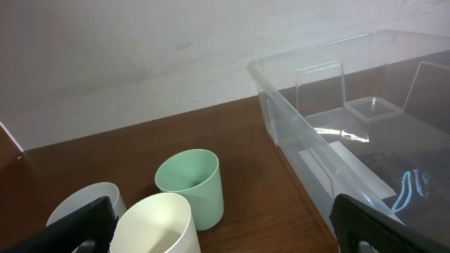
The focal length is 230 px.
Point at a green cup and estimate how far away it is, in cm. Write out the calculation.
Location: (188, 173)
Edge pixels: (173, 156), (223, 211)
Size in pixels = √((223 − 173)² + (211 − 156)²) = 74 px
Actual size ≈ 9.8 cm
Depth = focal length × actual size ÷ size in pixels = 230 × 9.8 ÷ 74 = 30.5 cm
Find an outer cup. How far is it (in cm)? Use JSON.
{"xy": [155, 229], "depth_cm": 25.4}
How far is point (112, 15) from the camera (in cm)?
51.0
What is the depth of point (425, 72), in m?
0.35
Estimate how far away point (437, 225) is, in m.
0.24
